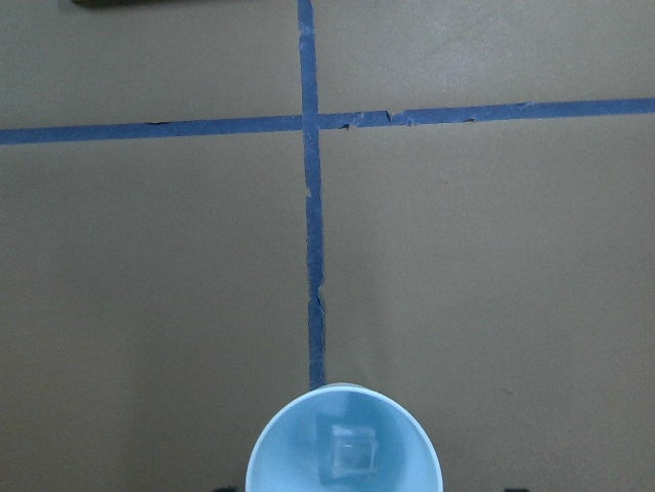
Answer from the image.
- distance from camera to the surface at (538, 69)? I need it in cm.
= 29.2
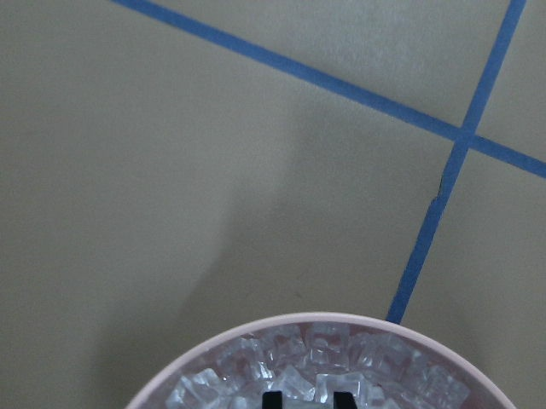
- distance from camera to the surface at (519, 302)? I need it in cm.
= 26.0
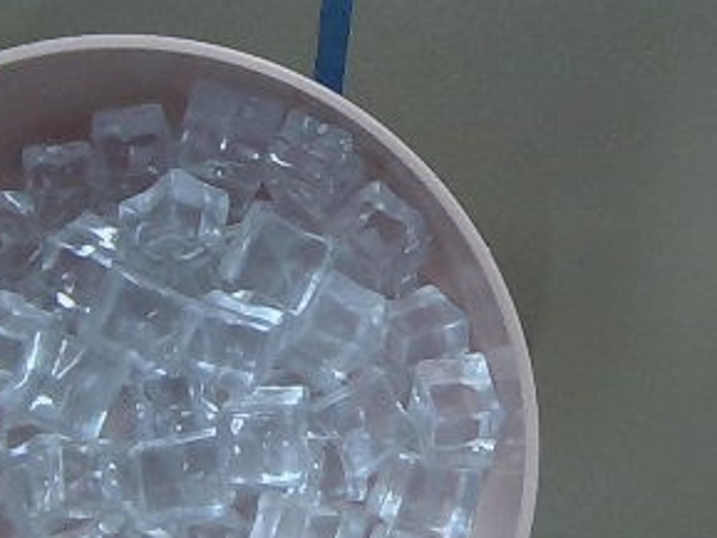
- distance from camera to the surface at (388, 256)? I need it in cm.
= 32.9
